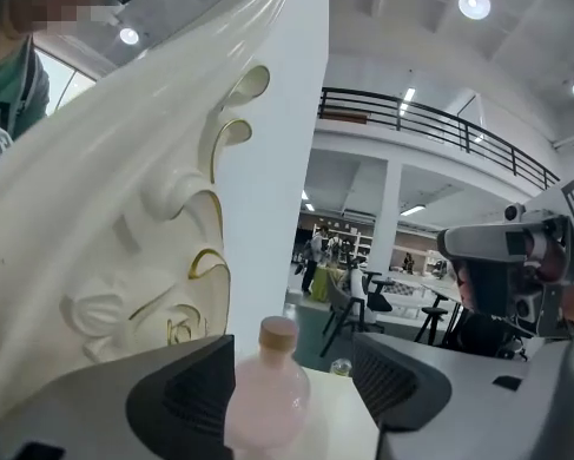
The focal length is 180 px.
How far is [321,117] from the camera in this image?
2660 mm

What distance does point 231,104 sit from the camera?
13.7cm

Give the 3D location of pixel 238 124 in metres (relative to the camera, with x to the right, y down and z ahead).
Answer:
(-0.040, -0.086, 0.136)

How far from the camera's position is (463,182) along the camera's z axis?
6.480 feet

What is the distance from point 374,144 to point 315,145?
84.8cm

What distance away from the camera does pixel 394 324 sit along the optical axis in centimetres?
234.7

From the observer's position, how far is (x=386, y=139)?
2.214m

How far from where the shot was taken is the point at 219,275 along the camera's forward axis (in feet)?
0.501

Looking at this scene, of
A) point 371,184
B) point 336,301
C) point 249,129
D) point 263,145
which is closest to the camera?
point 249,129

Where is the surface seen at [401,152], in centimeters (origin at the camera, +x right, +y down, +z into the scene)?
(159.6, -114.0, 217.6)

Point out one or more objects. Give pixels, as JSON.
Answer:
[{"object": "small container", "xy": [266, 400]}]

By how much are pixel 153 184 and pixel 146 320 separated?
0.252ft

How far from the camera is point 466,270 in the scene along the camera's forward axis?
11.9 cm

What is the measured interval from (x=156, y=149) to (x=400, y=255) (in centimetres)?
523.8

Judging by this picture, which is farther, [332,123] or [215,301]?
[332,123]

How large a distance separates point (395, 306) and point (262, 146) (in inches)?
119.85

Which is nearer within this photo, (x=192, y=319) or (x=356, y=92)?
(x=192, y=319)

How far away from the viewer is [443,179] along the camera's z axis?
2167mm
